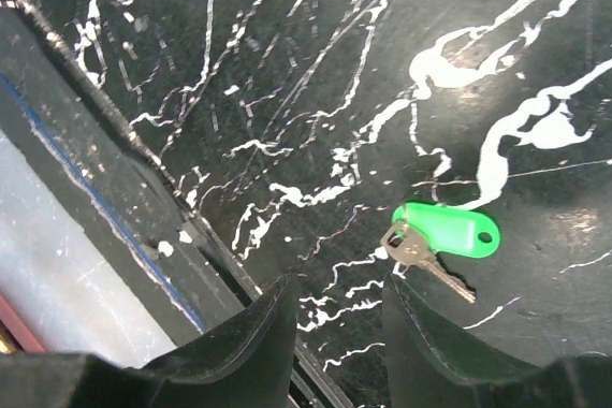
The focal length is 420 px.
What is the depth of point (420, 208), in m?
0.191
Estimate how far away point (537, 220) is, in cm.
16.9
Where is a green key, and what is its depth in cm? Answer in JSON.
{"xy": [452, 231], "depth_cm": 18.8}
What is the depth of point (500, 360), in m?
0.075
